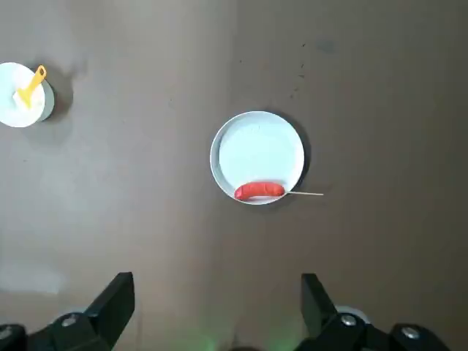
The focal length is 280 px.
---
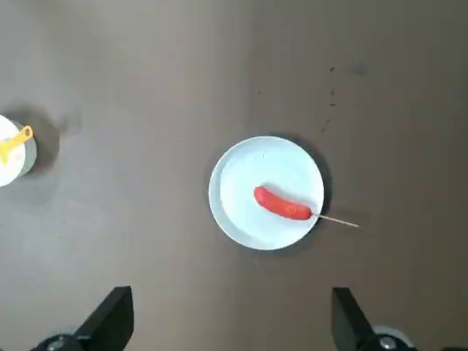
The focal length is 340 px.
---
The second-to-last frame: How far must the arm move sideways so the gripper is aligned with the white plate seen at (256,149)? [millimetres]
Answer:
51 millimetres right
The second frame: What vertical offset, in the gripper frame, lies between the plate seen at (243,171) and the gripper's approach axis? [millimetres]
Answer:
10 millimetres up
